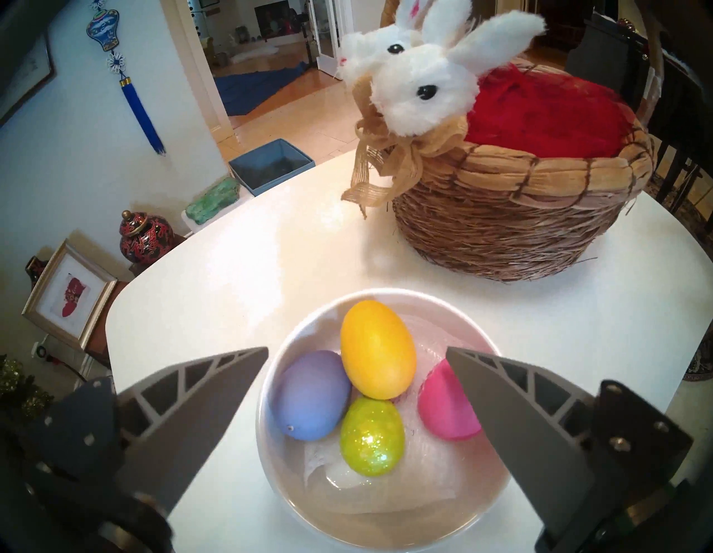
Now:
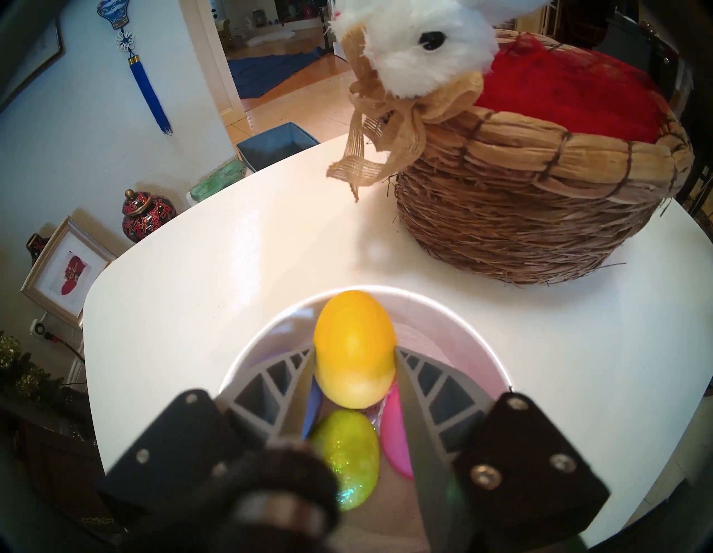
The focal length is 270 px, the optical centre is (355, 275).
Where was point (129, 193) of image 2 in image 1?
[126, 214]
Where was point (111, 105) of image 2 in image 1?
[104, 127]
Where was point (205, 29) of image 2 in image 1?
[191, 47]
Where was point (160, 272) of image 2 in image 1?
[182, 288]
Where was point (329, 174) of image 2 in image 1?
[343, 198]
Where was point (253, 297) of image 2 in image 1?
[274, 306]
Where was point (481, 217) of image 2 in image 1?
[470, 227]
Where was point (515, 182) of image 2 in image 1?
[495, 199]
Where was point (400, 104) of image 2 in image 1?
[401, 141]
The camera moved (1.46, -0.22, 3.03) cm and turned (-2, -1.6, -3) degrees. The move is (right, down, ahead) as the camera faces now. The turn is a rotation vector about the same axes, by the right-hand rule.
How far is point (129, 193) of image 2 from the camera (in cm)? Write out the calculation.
Same point in image 1: (126, 214)
Lens distortion: too large to triangulate
Depth by eye ≈ 85.2 cm
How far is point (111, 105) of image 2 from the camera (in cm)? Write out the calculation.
Same point in image 1: (104, 127)
Lens distortion: too large to triangulate
Depth by eye ≈ 77.6 cm
